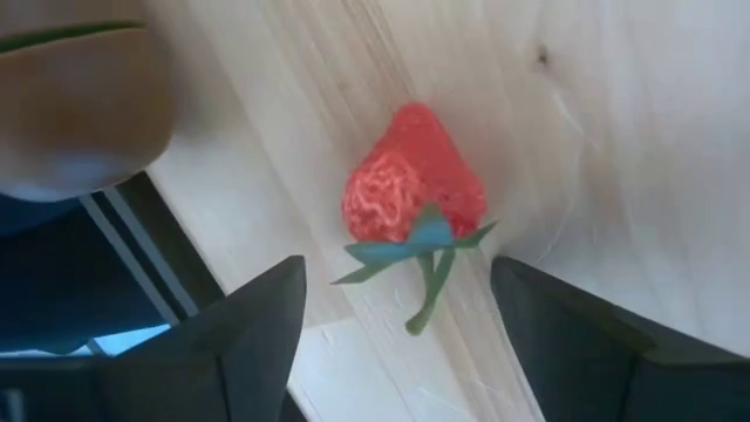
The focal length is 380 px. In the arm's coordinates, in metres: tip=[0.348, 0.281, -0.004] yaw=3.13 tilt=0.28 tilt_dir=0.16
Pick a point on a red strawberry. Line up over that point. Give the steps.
Red strawberry: pixel (413, 189)
Spot straight below the gripper: (415, 271)
Gap right in the picture ≈ 0.003 m
Gap up in the picture ≈ 0.034 m
Picture right, in the arm's axes = (cos(yaw), sin(yaw)) = (cos(3.13), sin(3.13)) = (-1.000, 0.012)
Picture up, in the arm's axes = (-sin(yaw), cos(yaw)) = (-0.012, -1.000)
Move = gap right × picture right + gap up × picture up = 0.003 × (-1.000, 0.012) + 0.034 × (-0.012, -1.000) = (-0.003, -0.034) m
Goal = tip + move = (0.348, 0.281) + (-0.003, -0.034) = (0.345, 0.247) m
Length of the move = √((-0.003)² + (-0.034)²) = 0.034 m
Already lined up (within 0.02 m)? 0.034 ≥ 0.02, so no
